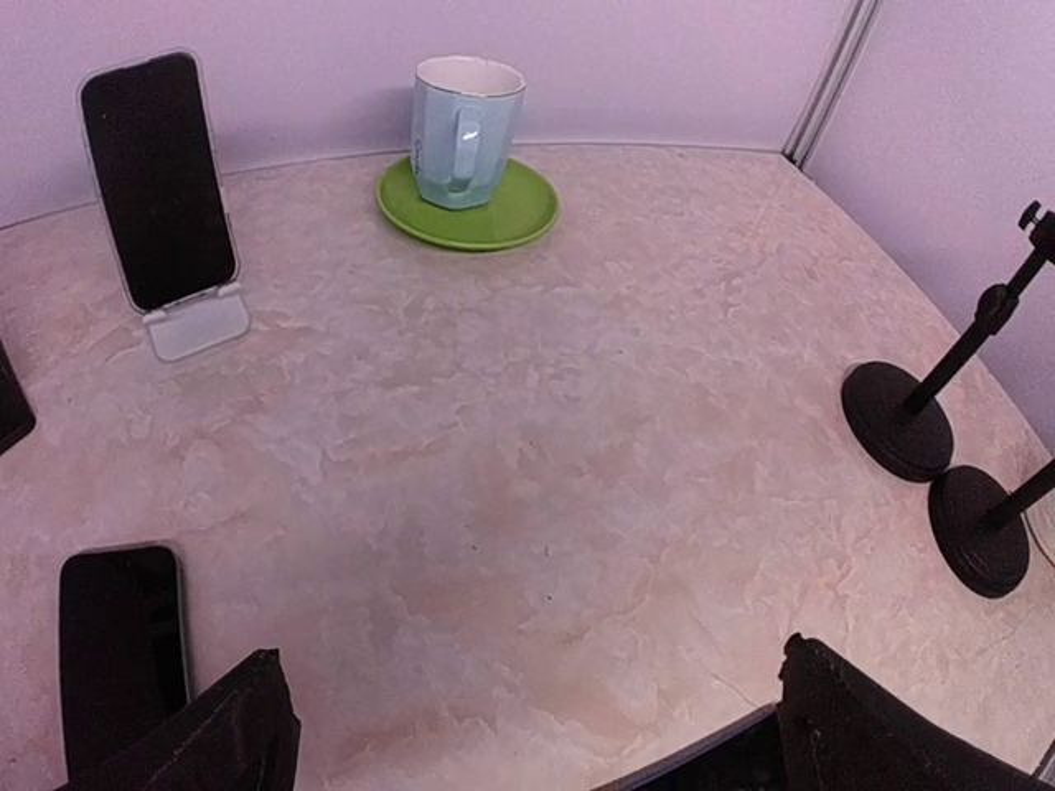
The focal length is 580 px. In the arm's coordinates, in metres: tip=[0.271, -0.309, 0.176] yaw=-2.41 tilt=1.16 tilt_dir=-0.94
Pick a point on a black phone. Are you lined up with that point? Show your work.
Black phone: at (144, 107)
Where the gripper would land if it went straight down: (454, 755)
Gap right in the picture: about -0.209 m
Gap up in the picture: about 0.260 m
Picture right, in the arm's axes = (cos(yaw), sin(yaw)) = (cos(-2.41), sin(-2.41)) = (-0.744, -0.668)
Picture up, in the arm's axes = (-sin(yaw), cos(yaw)) = (0.668, -0.744)
Move = gap right * picture right + gap up * picture up = -0.209 * (-0.744, -0.668) + 0.260 * (0.668, -0.744) = (0.329, -0.054) m
Target = tip + move = (0.271, -0.309) + (0.329, -0.054) = (0.600, -0.363) m
Length of the move = sqrt(0.329^2 + (-0.054)^2) = 0.333 m
Lined up (within 0.02 m)? 0.333 >= 0.02, so no
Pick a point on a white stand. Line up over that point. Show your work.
White stand: at (195, 325)
Where the gripper would land if it went straight down: (454, 755)
Gap right in the picture: about -0.185 m
Gap up in the picture: about 0.231 m
Picture right, in the arm's axes = (cos(yaw), sin(yaw)) = (cos(-2.41), sin(-2.41)) = (-0.744, -0.668)
Picture up, in the arm's axes = (-sin(yaw), cos(yaw)) = (0.668, -0.744)
Move = gap right * picture right + gap up * picture up = -0.185 * (-0.744, -0.668) + 0.231 * (0.668, -0.744) = (0.292, -0.048) m
Target = tip + move = (0.271, -0.309) + (0.292, -0.048) = (0.563, -0.357) m
Length of the move = sqrt(0.292^2 + (-0.048)^2) = 0.296 m
Already lined up (within 0.02 m)? 0.296 >= 0.02, so no
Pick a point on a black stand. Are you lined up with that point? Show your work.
Black stand: at (976, 519)
Where the gripper would land if it went straight down: (454, 755)
Gap right in the picture: about 0.372 m
Gap up in the picture: about 0.121 m
Picture right, in the arm's axes = (cos(yaw), sin(yaw)) = (cos(-2.41), sin(-2.41)) = (-0.744, -0.668)
Picture up, in the arm's axes = (-sin(yaw), cos(yaw)) = (0.668, -0.744)
Move = gap right * picture right + gap up * picture up = 0.372 * (-0.744, -0.668) + 0.121 * (0.668, -0.744) = (-0.196, -0.339) m
Target = tip + move = (0.271, -0.309) + (-0.196, -0.339) = (0.075, -0.648) m
Length of the move = sqrt((-0.196)^2 + (-0.339)^2) = 0.392 m
Lined up (within 0.02 m)? 0.392 >= 0.02, so no
